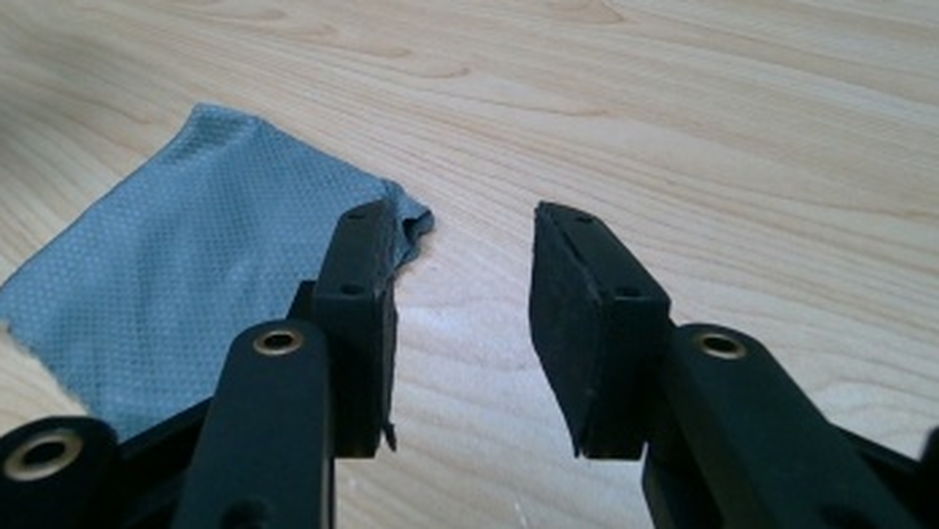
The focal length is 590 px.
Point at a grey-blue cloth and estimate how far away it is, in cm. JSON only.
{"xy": [176, 265], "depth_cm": 22.0}
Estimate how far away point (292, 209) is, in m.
0.225
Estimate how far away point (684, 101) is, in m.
0.233
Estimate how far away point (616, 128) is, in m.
0.230
